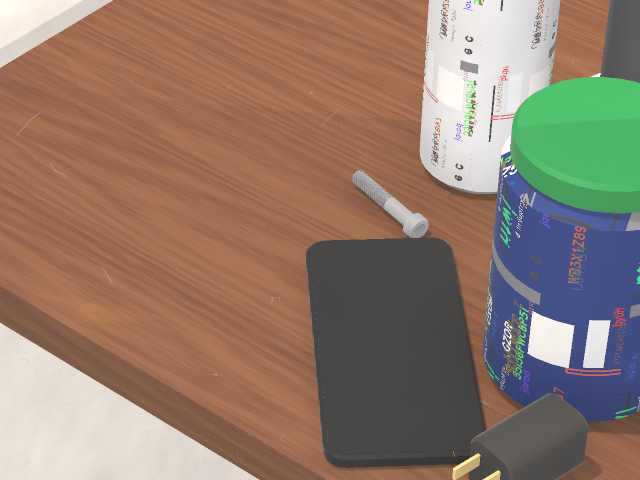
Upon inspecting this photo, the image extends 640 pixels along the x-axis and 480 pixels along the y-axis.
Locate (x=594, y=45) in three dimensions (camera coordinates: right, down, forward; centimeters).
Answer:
(15.9, -11.3, 111.9)

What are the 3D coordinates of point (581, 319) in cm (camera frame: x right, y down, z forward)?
(11.3, 3.4, 83.2)

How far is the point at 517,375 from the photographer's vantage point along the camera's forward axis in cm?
87.1

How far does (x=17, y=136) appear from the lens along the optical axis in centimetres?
104.1

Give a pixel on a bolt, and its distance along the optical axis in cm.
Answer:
(392, 206), 98.4 cm

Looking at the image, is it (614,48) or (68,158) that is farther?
(68,158)

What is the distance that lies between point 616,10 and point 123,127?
277 millimetres

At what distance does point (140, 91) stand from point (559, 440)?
0.361 metres

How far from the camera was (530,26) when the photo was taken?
3.083 ft

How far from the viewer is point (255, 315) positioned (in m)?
0.932

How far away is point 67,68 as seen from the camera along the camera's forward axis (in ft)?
3.580

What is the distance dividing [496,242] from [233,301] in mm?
151

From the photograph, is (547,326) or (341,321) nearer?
(547,326)

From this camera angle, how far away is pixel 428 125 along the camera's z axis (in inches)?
39.25

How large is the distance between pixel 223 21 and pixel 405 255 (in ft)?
0.799

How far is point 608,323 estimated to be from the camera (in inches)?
32.78

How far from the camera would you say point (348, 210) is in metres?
0.996

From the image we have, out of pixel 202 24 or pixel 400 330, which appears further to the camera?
pixel 202 24
